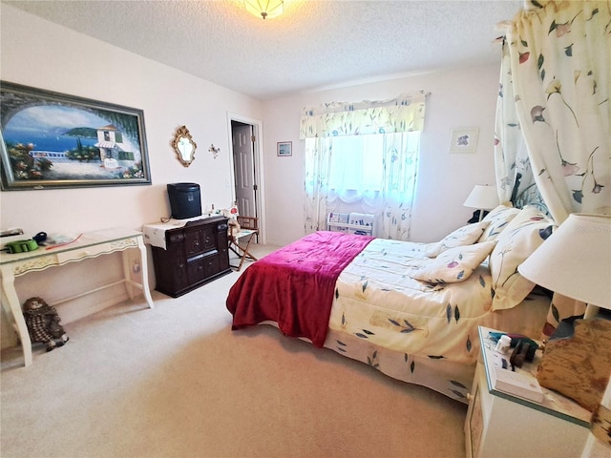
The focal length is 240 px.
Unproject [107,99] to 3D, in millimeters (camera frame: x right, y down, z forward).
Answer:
(-1910, -1247, 2344)

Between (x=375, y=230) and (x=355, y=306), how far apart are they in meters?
2.23

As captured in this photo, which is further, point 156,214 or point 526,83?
point 156,214

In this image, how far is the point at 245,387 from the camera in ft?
5.17

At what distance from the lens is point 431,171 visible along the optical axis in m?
3.21

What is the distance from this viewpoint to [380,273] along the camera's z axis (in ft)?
6.00

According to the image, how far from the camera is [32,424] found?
134 cm

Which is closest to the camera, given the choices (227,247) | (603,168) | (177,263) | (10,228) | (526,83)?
(603,168)

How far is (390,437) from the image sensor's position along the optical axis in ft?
4.20

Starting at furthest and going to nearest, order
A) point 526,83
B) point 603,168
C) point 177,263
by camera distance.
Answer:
point 177,263, point 526,83, point 603,168

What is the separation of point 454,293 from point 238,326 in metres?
1.69

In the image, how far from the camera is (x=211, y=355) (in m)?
1.86

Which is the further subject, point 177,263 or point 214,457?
point 177,263

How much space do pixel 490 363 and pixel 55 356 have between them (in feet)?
9.22

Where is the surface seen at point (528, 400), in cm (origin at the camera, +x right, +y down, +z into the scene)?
(78, 60, 85)

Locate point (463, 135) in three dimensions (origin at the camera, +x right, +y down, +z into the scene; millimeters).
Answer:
(1928, -1136, 2967)

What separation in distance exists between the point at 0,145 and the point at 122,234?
100cm

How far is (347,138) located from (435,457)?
3.45 m

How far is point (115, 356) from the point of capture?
6.04 ft

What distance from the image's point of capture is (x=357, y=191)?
12.1 feet

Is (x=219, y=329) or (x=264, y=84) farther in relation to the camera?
(x=264, y=84)

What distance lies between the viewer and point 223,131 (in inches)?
140

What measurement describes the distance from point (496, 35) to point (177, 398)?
12.2 feet
